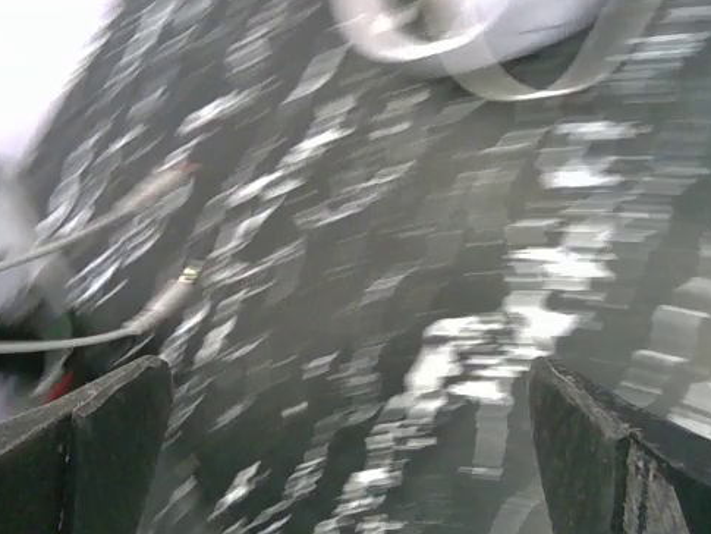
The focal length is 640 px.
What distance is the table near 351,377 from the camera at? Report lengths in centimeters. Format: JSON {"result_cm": 40.3}
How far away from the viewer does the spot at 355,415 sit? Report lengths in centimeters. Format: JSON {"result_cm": 39.3}
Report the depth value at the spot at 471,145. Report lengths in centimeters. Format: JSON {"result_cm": 39.8}
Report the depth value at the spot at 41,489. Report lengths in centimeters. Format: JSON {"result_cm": 9.2}
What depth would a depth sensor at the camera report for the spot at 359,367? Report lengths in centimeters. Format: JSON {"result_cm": 40.2}
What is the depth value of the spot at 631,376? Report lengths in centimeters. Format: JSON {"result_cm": 30.6}
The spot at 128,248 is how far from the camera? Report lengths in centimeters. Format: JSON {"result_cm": 58.5}
